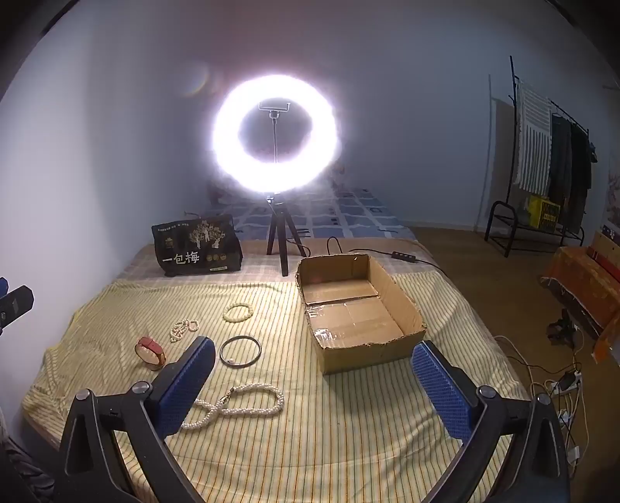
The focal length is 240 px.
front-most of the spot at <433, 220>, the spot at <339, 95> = the spot at <339, 95>
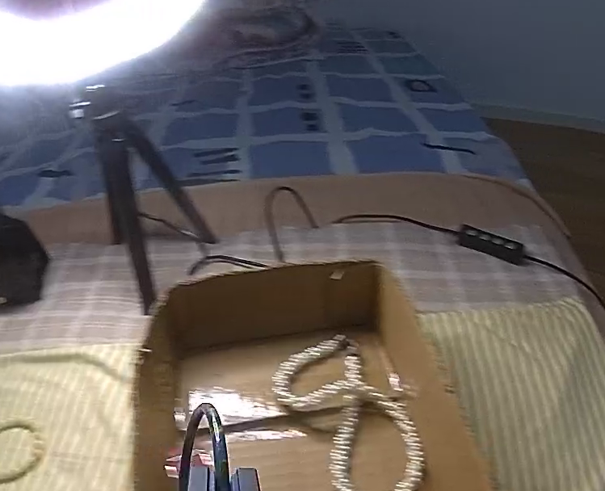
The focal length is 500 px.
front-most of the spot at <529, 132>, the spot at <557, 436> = the spot at <557, 436>
